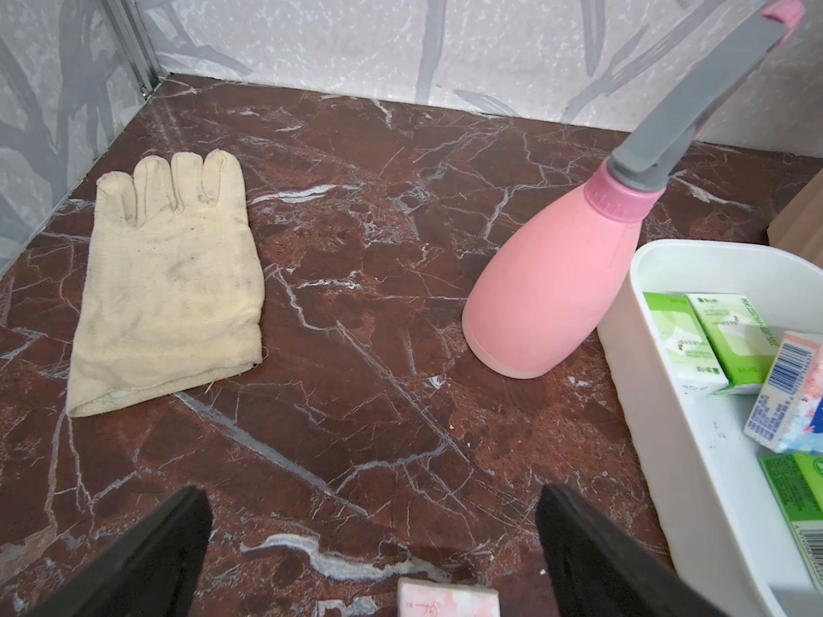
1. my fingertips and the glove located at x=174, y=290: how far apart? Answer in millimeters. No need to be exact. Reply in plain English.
The gap between the jaw tips and the glove located at x=174, y=290 is about 258mm.
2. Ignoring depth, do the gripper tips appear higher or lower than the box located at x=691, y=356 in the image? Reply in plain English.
The gripper tips are lower in the image.
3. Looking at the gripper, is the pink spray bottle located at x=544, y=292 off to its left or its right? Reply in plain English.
From the hand's current position, the pink spray bottle located at x=544, y=292 is to the right.
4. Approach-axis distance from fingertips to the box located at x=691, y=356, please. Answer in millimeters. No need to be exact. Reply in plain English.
The remaining forward travel before the fingers are even with the box located at x=691, y=356 is 146mm.
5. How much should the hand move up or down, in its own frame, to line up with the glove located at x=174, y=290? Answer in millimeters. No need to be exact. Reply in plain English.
The up/down offset of the glove located at x=174, y=290 from the tool axis, in the gripper's frame, is 30mm down.
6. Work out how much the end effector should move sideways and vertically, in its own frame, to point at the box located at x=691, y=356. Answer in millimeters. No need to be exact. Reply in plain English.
The alignment correction needed for the box located at x=691, y=356 in the gripper's frame is 232mm right and 56mm down.
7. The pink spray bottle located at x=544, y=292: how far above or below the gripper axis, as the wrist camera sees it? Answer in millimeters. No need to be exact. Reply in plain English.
The TCP, moving up or down in the tool frame to center on the pink spray bottle located at x=544, y=292, needs to go 2mm up.
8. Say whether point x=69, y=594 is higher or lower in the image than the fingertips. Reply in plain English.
In the image, point x=69, y=594 appears lower than the fingertips.
